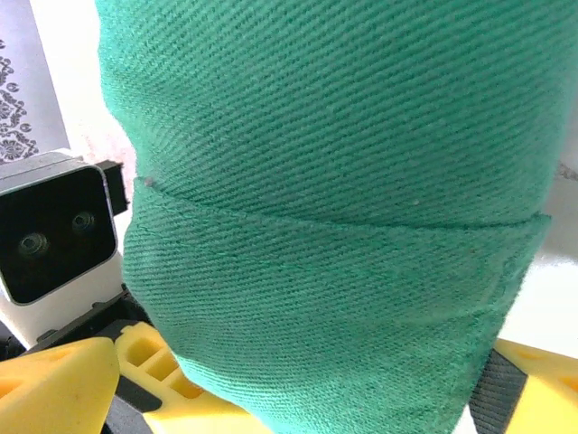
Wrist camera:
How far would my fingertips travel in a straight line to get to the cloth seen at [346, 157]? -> 5.9 cm
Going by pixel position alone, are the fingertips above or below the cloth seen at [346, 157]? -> below
